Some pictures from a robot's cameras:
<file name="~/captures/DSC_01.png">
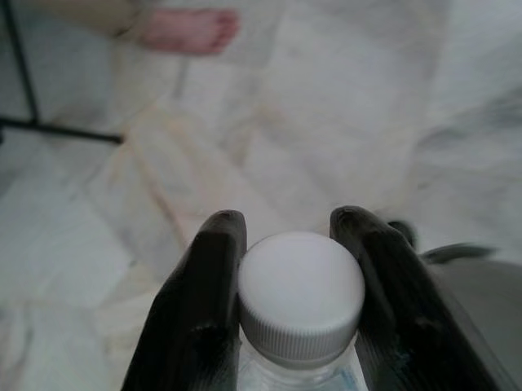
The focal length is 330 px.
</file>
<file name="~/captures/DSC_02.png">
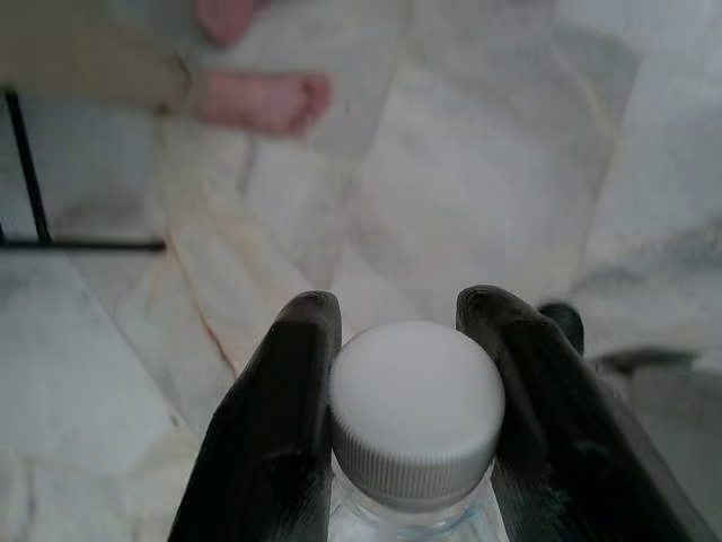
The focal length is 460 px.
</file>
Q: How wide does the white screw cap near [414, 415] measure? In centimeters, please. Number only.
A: 2.6
